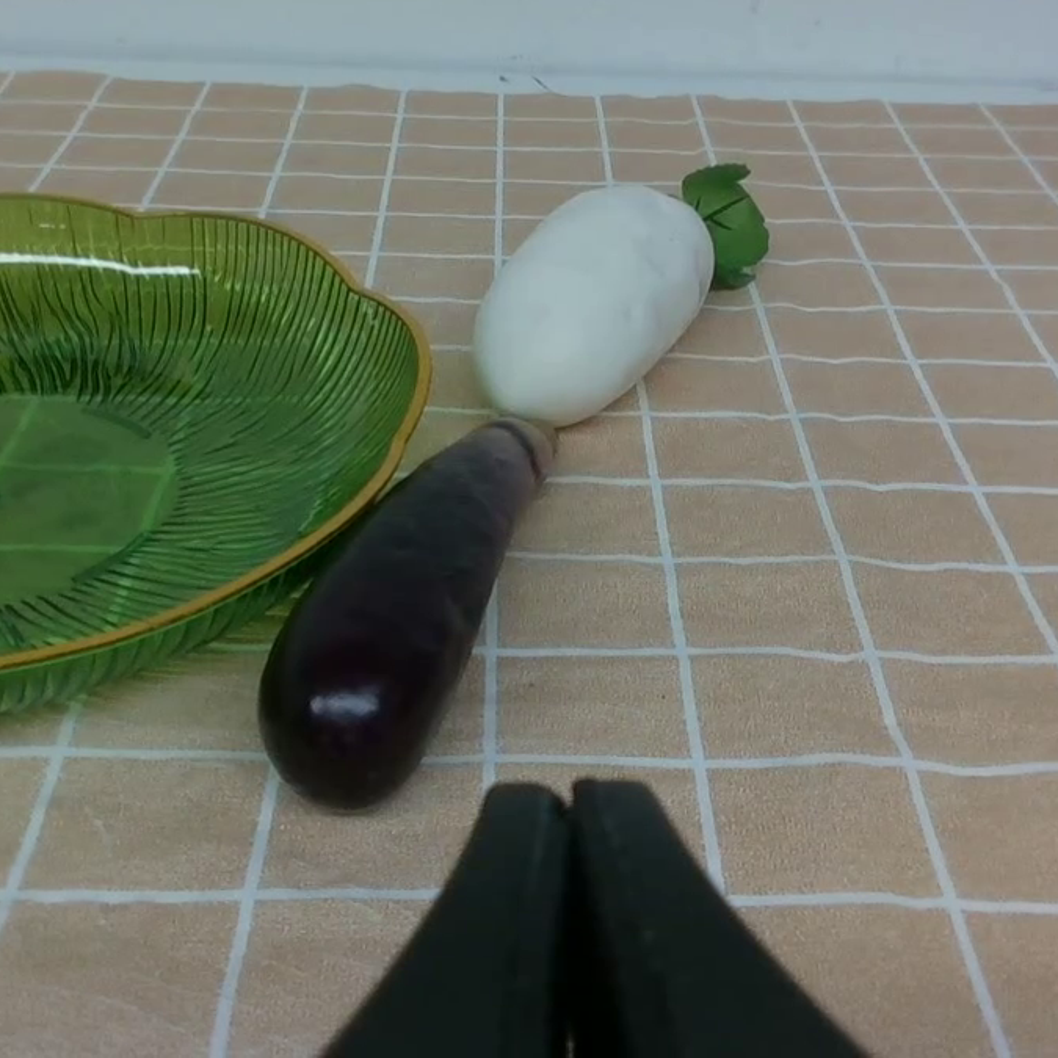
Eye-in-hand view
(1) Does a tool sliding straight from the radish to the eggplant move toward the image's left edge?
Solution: yes
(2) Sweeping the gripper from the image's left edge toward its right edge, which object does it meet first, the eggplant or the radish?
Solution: the eggplant
